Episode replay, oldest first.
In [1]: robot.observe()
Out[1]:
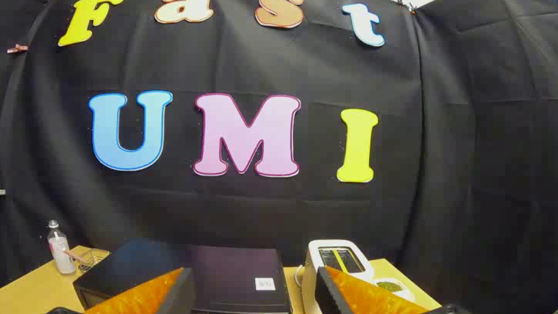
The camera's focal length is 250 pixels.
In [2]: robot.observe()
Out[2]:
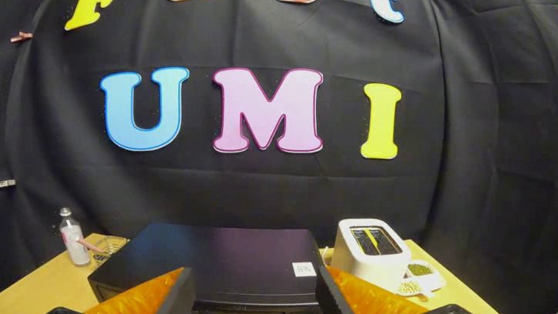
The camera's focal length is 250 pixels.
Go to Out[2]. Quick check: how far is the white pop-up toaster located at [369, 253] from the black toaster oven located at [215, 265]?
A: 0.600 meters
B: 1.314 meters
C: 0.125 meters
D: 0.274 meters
D

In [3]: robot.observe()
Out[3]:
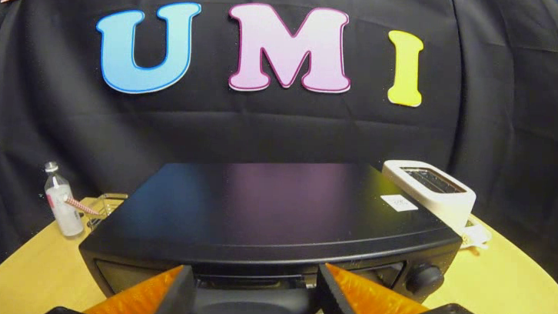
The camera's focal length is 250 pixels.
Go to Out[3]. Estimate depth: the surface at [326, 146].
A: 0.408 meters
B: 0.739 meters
B

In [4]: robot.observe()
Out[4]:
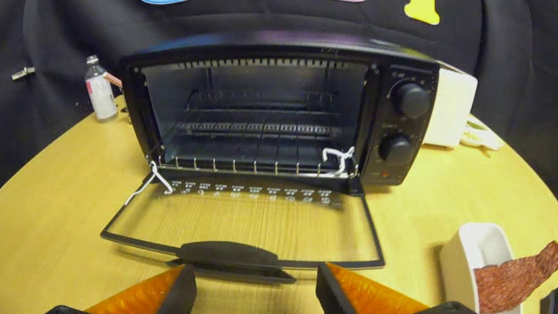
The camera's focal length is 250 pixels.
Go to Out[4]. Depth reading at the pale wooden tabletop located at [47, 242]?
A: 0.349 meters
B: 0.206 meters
B

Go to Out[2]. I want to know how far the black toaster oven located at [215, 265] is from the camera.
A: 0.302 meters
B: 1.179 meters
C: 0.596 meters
A

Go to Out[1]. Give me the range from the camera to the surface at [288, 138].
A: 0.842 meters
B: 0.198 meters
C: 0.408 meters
A

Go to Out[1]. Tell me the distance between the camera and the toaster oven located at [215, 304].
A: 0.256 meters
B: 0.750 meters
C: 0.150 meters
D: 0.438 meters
A

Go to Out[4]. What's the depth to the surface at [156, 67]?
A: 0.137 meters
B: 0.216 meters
B

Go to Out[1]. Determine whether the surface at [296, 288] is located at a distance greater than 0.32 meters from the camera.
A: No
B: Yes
B

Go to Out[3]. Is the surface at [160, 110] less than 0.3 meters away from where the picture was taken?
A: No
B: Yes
A

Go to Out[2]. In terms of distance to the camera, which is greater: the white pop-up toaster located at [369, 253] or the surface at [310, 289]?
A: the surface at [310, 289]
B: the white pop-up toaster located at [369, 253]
B

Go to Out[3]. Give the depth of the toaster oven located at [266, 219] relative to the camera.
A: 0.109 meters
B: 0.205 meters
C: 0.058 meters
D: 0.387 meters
B

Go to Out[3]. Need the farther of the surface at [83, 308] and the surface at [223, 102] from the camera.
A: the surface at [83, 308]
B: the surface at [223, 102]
B

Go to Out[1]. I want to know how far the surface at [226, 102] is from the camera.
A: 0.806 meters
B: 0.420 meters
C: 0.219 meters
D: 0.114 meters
A

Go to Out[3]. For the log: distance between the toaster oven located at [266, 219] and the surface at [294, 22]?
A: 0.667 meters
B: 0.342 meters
A

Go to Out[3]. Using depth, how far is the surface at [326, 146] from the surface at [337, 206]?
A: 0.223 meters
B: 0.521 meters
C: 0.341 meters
B

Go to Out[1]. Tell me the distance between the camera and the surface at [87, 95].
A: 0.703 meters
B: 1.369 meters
A

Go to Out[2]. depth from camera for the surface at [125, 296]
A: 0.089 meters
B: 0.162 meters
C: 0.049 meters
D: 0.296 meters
A

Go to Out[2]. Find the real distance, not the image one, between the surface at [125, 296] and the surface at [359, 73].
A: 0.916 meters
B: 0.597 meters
A

